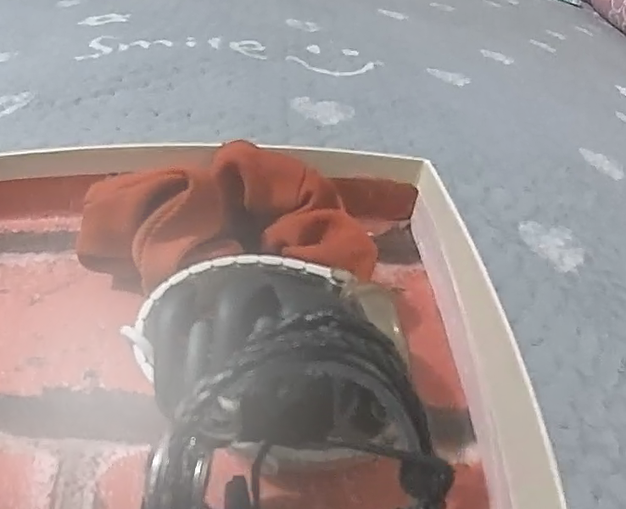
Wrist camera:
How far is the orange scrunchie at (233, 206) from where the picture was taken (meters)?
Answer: Around 0.163m.
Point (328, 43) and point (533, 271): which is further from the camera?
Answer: Point (328, 43) sits farther back.
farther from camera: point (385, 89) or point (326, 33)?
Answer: Point (326, 33) is farther.
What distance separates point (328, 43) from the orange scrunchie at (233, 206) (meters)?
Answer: Around 0.323m, point to point.
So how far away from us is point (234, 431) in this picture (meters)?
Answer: 0.105m, roughly.
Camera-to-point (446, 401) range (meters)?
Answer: 0.160m, roughly.
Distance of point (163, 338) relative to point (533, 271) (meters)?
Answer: About 0.175m, straight-line.
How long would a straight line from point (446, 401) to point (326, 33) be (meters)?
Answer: approx 0.392m
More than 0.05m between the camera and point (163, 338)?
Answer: Yep.
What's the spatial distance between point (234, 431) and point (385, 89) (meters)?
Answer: About 0.310m apart.
